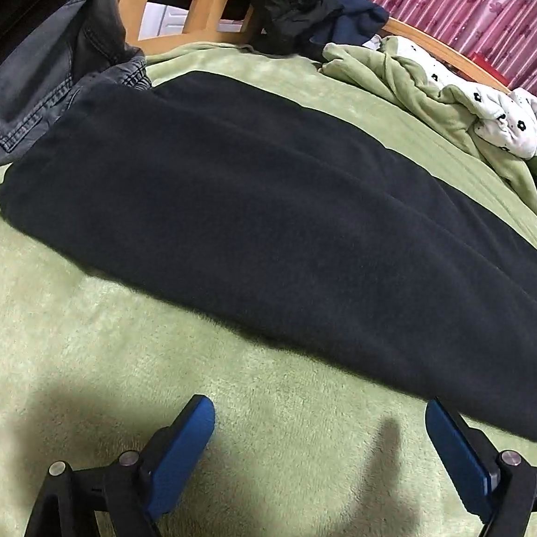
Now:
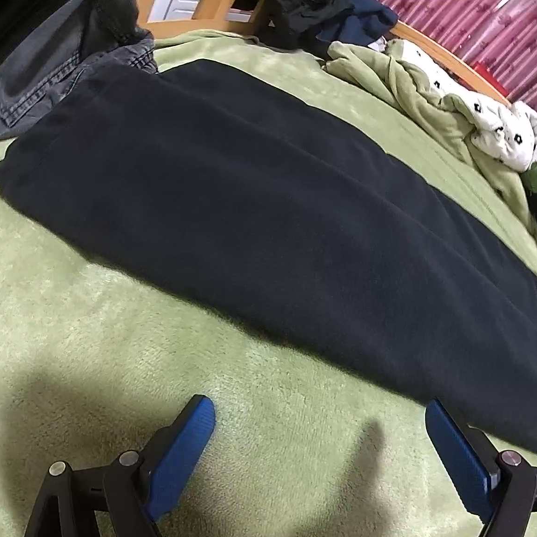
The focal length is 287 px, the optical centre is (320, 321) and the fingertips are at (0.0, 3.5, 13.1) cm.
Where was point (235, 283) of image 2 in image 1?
[227, 286]
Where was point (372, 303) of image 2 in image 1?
[371, 300]
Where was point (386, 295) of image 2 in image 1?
[385, 291]
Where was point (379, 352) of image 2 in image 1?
[380, 351]
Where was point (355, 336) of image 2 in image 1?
[354, 334]
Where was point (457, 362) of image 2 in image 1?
[466, 357]
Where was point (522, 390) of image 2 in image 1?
out of view
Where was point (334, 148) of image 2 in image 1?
[333, 149]
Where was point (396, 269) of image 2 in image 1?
[397, 267]
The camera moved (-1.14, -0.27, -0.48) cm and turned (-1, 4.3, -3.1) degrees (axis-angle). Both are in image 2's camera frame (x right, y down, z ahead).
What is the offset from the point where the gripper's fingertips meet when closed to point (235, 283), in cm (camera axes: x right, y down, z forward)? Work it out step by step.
Match in image 1: (227, 286)
Lens distortion: small
With the camera's turn undone = (227, 286) rotated by (1, -4.3, 3.1) degrees = (205, 274)
Disparity in x = 205 - 235 = -30 px
Pixels from centre = 205 - 320 = -115 px
Depth = (focal length * move right - pixels from centre * move ahead) / disparity = (287 * (-1.14) - (-115) * (-0.48)) / (-30) = (-327.18 - 55.2) / (-30) = -382.38 / (-30) = 12.7 cm
Right of the camera = (x - centre x) * depth / focal length = (235 - 320) * 12.7 / 287 = -3.8 cm
Down from the camera = (y - centre y) * depth / focal length = (283 - 321) * 12.7 / 287 = -1.7 cm
Offset = (right, down, depth) - fingertips = (-3.8, -1.7, 12.7) - (0.0, 3.5, 13.1) = (-3.8, -5.2, -0.4) cm
Between the fingers? no
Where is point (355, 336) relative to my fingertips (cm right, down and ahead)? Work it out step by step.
Match in image 1: (354, 334)
Lens distortion: small
With the camera's turn undone = (354, 334) rotated by (1, -4.3, 3.1) degrees = (332, 330)
Disparity in x = 332 - 355 = -23 px
Pixels from centre = 332 - 320 = 12 px
Depth = (focal length * move right - pixels from centre * move ahead) / disparity = (287 * (-1.14) - 12 * (-0.48)) / (-23) = (-327.18 - (-5.76)) / (-23) = -321.42 / (-23) = 14.0 cm
Right of the camera = (x - centre x) * depth / focal length = (355 - 320) * 14.0 / 287 = 1.7 cm
Down from the camera = (y - centre y) * depth / focal length = (336 - 321) * 14.0 / 287 = 0.7 cm
Offset = (right, down, depth) - fingertips = (1.7, 0.7, 14.0) - (0.0, 3.5, 13.1) = (1.7, -2.8, 0.9) cm
Between the fingers? no
